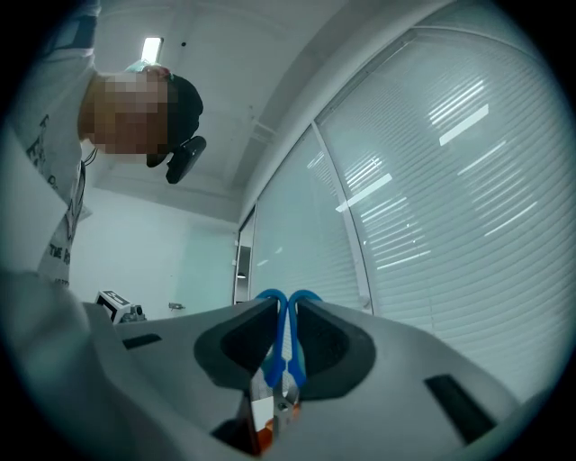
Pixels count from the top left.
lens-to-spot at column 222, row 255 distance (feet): 6.9
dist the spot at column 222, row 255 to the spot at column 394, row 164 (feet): 7.8
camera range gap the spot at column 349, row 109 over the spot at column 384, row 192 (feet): 0.7
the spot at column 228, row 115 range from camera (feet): 5.6
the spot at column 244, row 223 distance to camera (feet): 7.4
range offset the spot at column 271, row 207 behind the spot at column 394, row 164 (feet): 2.9
